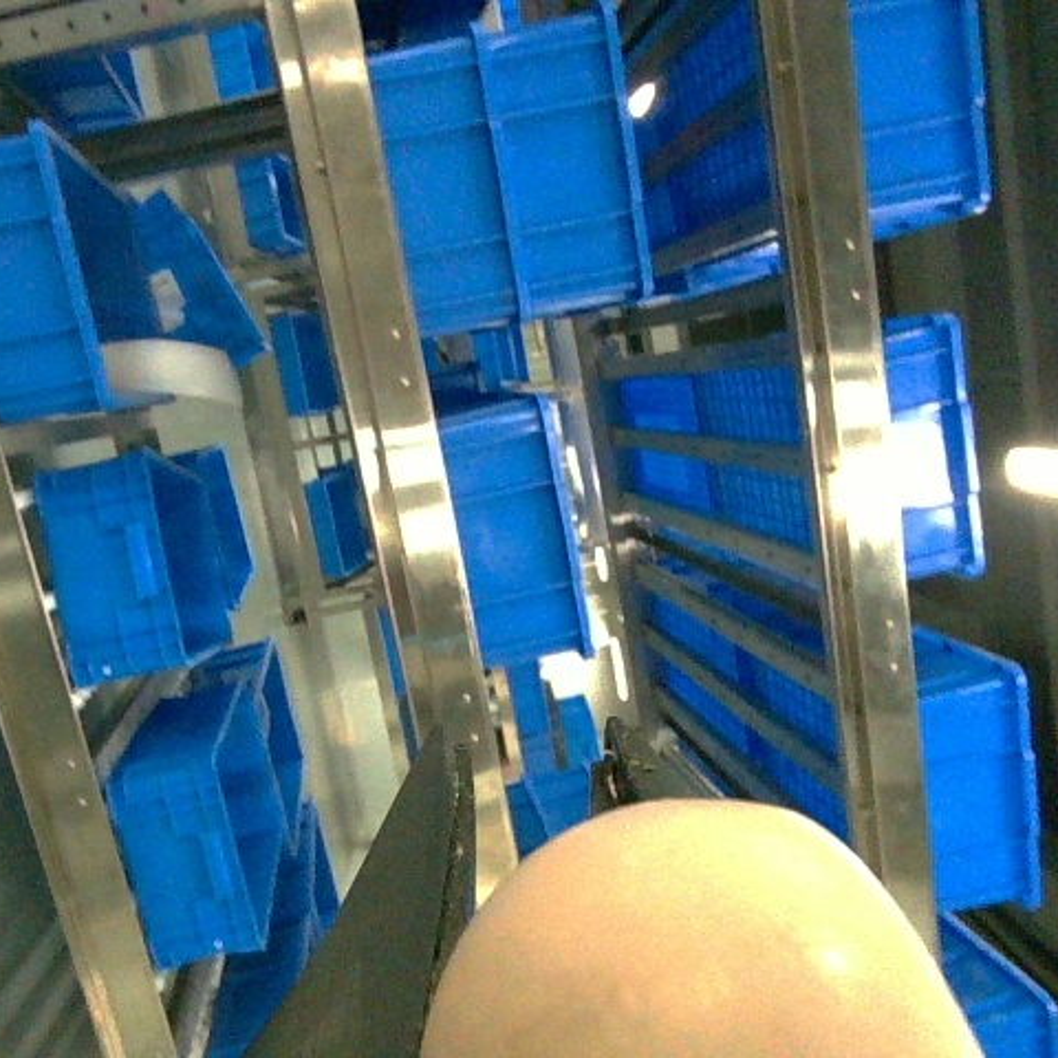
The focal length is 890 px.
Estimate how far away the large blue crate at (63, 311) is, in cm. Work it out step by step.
Actual span: about 32.3 cm
Edge pixels: (16, 138), (90, 410)
Span in the image = sqrt((90 - 16)^2 + (410 - 138)^2) = 282 px
Distance from the camera = focal length * actual span / span in the image = 890 * 32.3 / 282 = 101.9 cm
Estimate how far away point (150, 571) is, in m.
1.221
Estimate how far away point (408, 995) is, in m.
0.063
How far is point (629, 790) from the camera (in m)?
0.089
